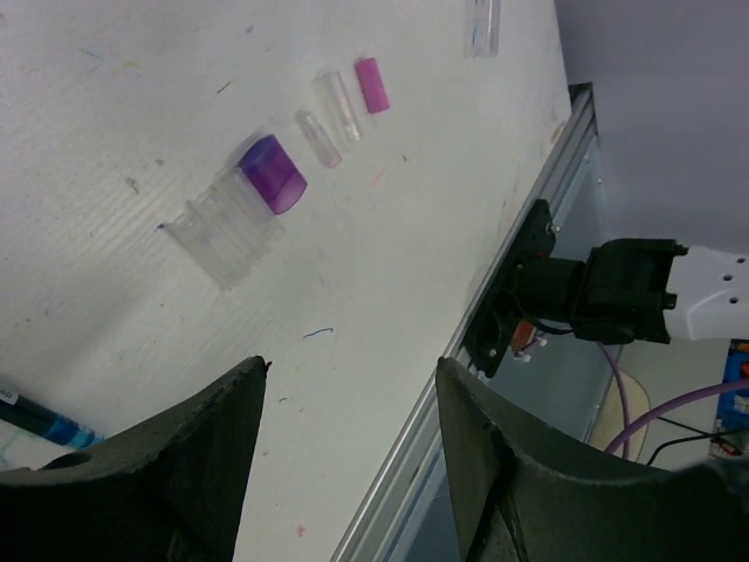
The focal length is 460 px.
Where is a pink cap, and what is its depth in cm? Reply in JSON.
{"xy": [368, 70], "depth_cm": 27.4}
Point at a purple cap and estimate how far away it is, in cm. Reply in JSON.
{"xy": [266, 164], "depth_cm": 21.9}
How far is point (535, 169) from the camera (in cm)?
50.4
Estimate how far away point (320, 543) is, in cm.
31.1
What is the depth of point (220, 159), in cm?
21.5
